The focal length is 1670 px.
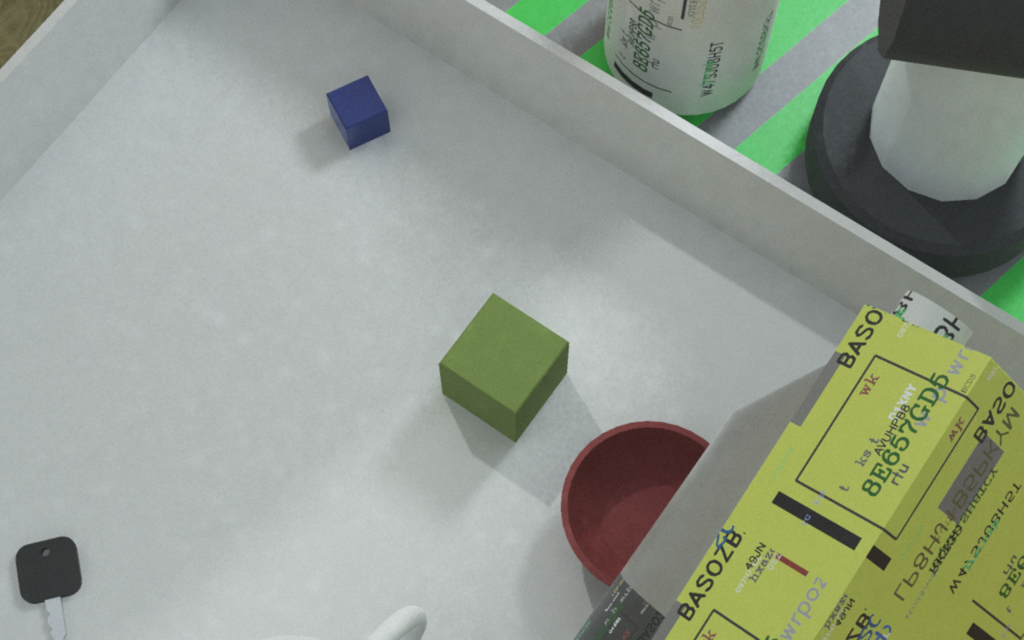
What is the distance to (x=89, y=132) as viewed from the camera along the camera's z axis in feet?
2.78

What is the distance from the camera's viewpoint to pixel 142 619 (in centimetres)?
75.5

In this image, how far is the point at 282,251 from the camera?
822 millimetres

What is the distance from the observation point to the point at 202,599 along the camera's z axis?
2.487 feet

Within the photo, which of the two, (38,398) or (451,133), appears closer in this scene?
(38,398)

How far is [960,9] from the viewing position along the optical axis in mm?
638

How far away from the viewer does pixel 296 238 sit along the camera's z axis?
0.82 meters

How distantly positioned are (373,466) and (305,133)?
0.18 meters

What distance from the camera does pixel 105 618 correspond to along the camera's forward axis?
0.76 m

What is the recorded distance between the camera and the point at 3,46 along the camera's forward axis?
1009 mm

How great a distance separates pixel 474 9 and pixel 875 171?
0.21m

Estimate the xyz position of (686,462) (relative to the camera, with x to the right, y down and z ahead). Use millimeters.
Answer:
(80, 65, 766)

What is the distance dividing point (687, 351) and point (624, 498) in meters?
0.08

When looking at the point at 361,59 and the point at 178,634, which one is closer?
the point at 178,634

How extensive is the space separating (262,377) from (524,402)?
0.13m

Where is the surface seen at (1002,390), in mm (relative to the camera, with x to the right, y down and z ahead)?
(157, 23, 537)
